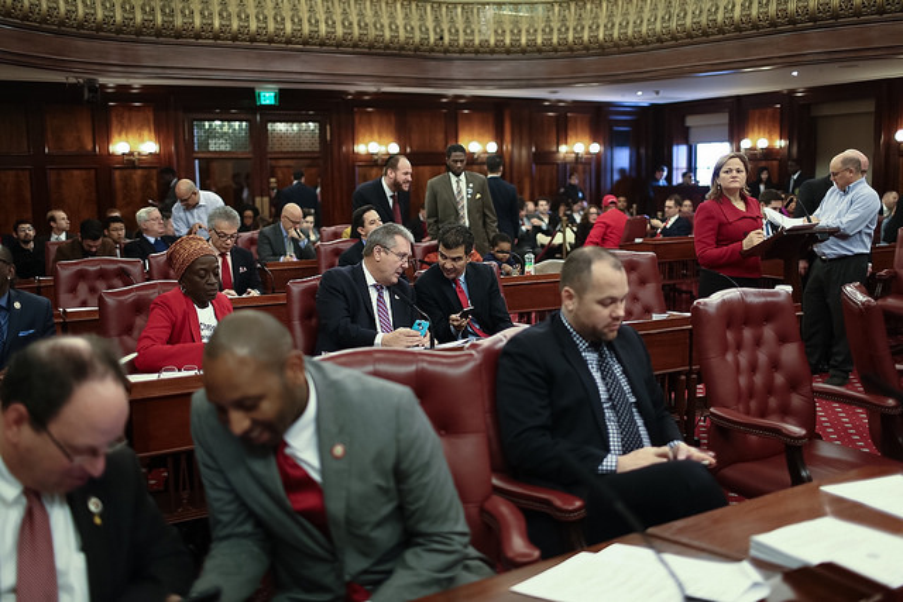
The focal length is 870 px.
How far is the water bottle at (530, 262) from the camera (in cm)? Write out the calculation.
Endpoints: (529, 251), (530, 275)
Physical span ≈ 19.7 cm
Span in the image = √((530 − 529)² + (275 − 251)²) = 24 px
Distance = focal length × physical span / span in the image = 870 × 19.7 / 24 = 714.1 cm
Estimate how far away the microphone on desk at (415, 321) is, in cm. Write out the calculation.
Endpoints: (393, 287), (432, 348)
Physical span ≈ 35.4 cm
Span in the image = √((432 − 393)² + (348 − 287)²) = 72 px
Distance = focal length × physical span / span in the image = 870 × 35.4 / 72 = 427.8 cm
